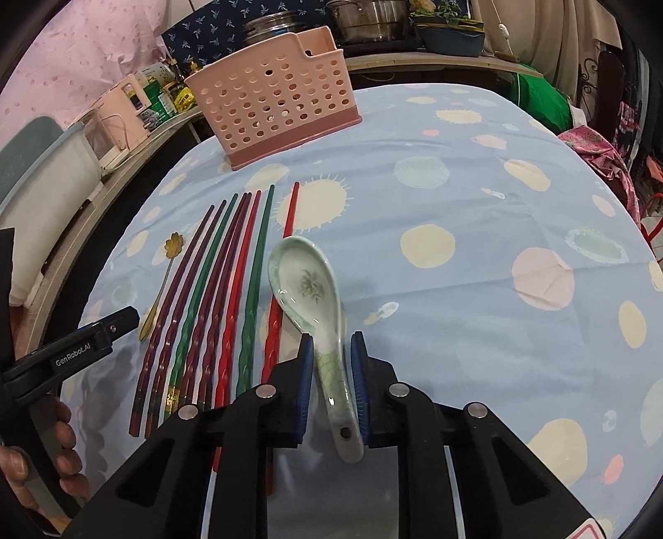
closest to lens, the pink utensil caddy at 271,93 or the surface at 198,139:
the pink utensil caddy at 271,93
the table at 497,199 range from camera:
16 cm
the surface at 238,99 or the ceramic spoon at 309,285 in front:
the ceramic spoon at 309,285
nearer the camera, the surface at 153,138 or the surface at 394,354:
the surface at 394,354
further back: the surface at 267,181 or the surface at 429,154:
the surface at 267,181
lens-to-surface at 469,373 distance:
11 cm
point-to-point distance the table at 497,199–the ceramic spoon at 309,285:
15 cm
